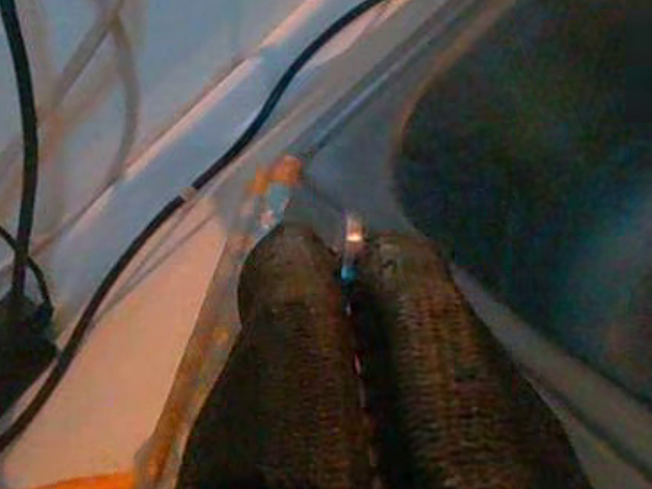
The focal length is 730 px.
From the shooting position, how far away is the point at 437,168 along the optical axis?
34.4cm

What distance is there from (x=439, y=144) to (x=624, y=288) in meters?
0.129

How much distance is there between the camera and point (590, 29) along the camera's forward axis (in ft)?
1.252

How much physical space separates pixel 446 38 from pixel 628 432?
0.838 feet

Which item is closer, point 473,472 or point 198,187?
point 473,472

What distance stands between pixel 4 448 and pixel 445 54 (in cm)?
30.3

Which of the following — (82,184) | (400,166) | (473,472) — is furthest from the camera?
(82,184)

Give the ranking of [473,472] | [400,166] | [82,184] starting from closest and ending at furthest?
1. [473,472]
2. [400,166]
3. [82,184]

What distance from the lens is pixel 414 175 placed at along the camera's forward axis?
33.1 centimetres

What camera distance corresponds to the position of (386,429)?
6.8 centimetres

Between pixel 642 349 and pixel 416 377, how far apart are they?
0.334 m

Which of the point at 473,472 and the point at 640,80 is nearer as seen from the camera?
the point at 473,472

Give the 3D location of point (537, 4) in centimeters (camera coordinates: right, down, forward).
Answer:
(10.8, -12.3, 37.1)

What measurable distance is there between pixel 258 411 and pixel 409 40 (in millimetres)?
356

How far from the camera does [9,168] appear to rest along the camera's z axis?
0.391 metres

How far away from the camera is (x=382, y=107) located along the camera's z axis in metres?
0.365

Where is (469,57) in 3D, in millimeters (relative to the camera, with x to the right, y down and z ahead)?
(72, -94, 366)

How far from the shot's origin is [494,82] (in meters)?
0.371

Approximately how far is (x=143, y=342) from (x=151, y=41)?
17.2cm

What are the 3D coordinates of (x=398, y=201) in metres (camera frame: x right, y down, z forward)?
(0.030, -0.018, 0.305)

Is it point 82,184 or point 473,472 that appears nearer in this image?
point 473,472

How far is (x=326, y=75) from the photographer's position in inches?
16.89

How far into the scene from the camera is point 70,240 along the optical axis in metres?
0.429
